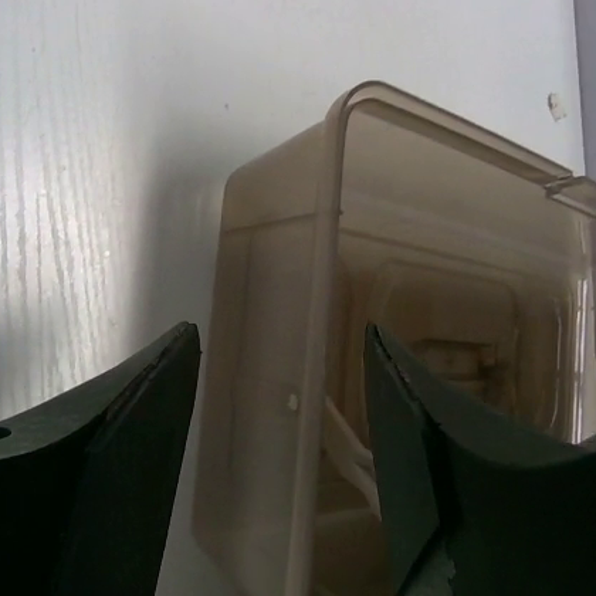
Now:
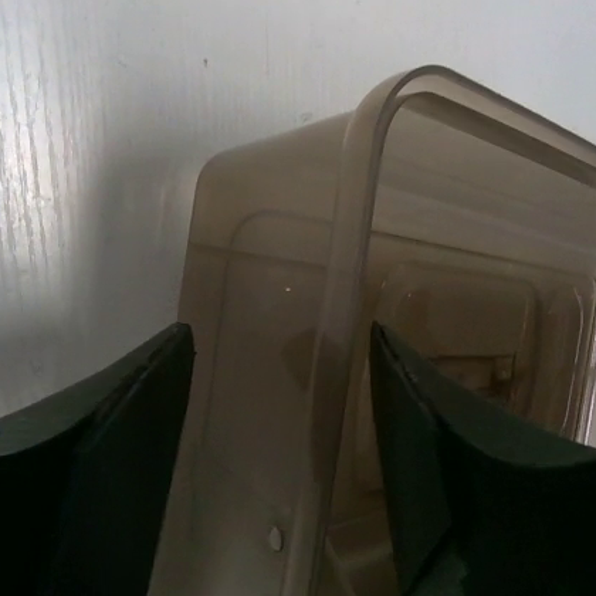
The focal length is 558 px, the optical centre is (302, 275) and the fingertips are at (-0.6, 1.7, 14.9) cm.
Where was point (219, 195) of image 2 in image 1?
[239, 202]
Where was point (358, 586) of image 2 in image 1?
[363, 551]
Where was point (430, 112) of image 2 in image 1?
[378, 114]
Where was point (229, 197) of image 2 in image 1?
[246, 204]
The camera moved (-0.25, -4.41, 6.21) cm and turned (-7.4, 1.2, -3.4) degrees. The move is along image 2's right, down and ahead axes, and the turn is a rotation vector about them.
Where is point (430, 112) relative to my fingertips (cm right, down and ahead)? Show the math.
Same point in image 1: (378, 114)
Lens distortion: small
Corrected for the turn = (378, 114) rotated by (7.4, -1.2, 3.4) degrees = (381, 38)
Shift in y = 38 − 112 = -74 px
Pixels from centre = 38 − 275 = -237 px
Depth = (focal length × move down − pixels from centre × move ahead) / shift = (558 × (-4.41) − (-237) × 6.21) / (-74) = (-2460.78 − (-1471.77)) / (-74) = -989.01 / (-74) = 13.4 cm
Right of the camera = (x − centre x) × depth / focal length = (430 − 302) × 13.4 / 558 = 3.1 cm
Down from the camera = (y − centre y) × depth / focal length = (112 − 275) × 13.4 / 558 = -3.9 cm
From the fingertips = (right, down, depth) − fingertips = (3.1, -3.9, 13.4) − (-0.6, 1.7, 14.9) = (3.7, -5.6, -1.5) cm
Between the fingers? no
